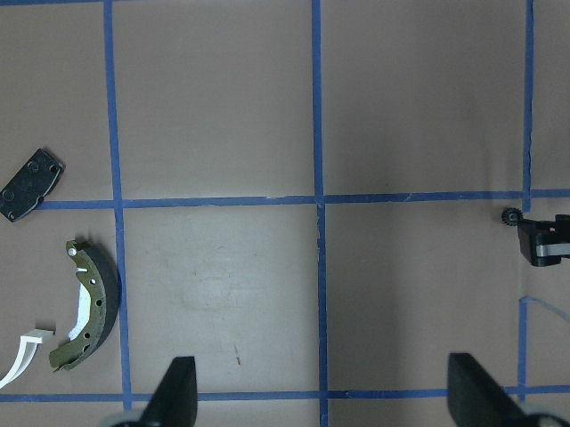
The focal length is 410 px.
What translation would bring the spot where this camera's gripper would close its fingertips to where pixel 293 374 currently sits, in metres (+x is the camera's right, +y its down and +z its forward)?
(-0.005, 0.137, 0.341)

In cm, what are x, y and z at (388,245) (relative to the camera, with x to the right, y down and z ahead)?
(12.0, 3.7, 49.0)

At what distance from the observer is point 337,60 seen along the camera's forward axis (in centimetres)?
47.5

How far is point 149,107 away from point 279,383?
0.364 m

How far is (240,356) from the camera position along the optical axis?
0.500m

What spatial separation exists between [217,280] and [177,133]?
179 mm

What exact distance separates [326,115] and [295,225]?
0.134m

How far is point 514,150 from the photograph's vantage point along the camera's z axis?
1.579ft

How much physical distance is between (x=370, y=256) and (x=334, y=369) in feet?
0.474

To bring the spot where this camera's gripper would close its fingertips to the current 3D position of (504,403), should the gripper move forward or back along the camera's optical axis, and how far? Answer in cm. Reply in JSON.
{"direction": "back", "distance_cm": 4.9}

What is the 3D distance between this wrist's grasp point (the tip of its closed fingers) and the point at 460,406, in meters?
0.051

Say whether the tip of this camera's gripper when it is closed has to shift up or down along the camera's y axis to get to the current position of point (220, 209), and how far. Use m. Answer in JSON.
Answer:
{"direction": "up", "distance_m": 0.064}

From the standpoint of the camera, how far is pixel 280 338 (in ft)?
1.636

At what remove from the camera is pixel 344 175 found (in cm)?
48.4

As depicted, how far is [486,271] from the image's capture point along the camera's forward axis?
1.613ft

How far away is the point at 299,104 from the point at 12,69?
33.5 cm

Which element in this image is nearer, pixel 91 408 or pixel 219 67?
pixel 219 67

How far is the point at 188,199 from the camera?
48.7 centimetres

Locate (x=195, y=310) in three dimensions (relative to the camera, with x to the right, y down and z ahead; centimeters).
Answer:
(-11.0, 11.4, 49.7)

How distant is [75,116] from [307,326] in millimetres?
369

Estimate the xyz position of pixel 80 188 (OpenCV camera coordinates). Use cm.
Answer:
(-24.4, -3.2, 48.7)

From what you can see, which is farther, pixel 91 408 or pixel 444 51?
pixel 91 408

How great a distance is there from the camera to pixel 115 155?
484 mm

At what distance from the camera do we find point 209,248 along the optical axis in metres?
0.491
